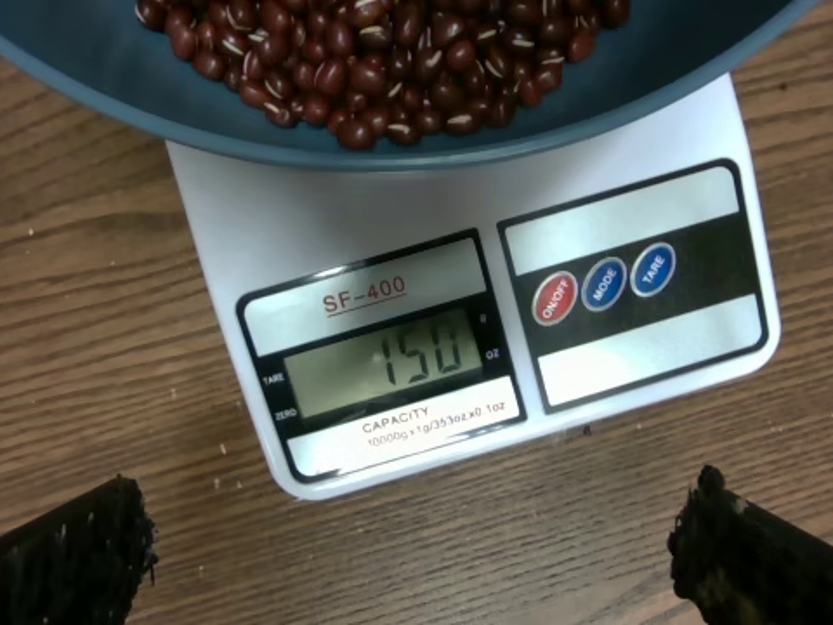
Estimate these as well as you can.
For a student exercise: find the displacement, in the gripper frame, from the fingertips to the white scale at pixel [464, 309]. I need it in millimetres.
11 right; 5 up; 69 forward
